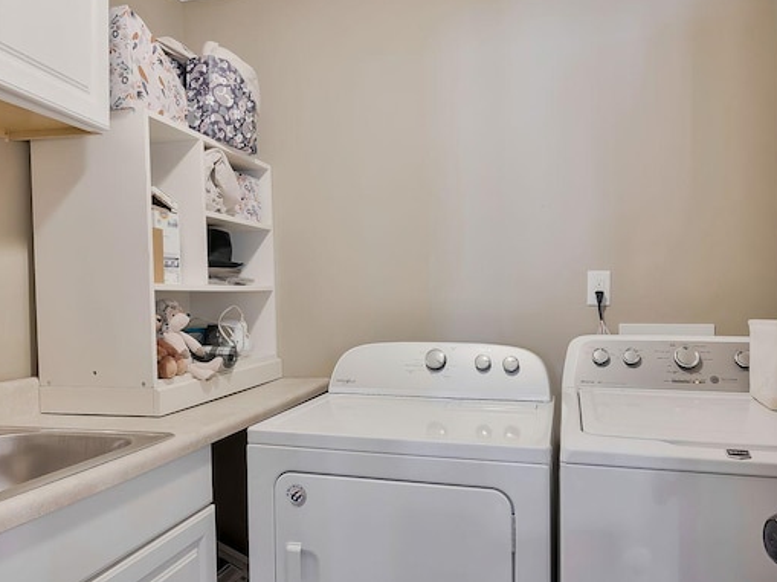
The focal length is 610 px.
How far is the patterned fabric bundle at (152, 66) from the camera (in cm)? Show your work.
Opposite edges: (127, 6), (127, 110)
Physical size ≈ 28.3 cm
Size in the image = 110 − 6 = 104 px
Distance from the camera = focal length × physical size / size in the image = 610 × 28.3 / 104 = 166.0 cm
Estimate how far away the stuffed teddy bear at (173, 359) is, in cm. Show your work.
Opposite edges: (169, 334), (169, 379)
Physical size ≈ 12.7 cm
Size in the image = 379 − 334 = 45 px
Distance from the camera = focal length × physical size / size in the image = 610 × 12.7 / 45 = 172.2 cm
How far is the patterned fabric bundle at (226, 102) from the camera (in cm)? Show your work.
Opposite edges: (221, 50), (222, 145)
Physical size ≈ 32.0 cm
Size in the image = √((222 − 221)² + (145 − 50)²) = 95 px
Distance from the camera = focal length × physical size / size in the image = 610 × 32.0 / 95 = 205.5 cm
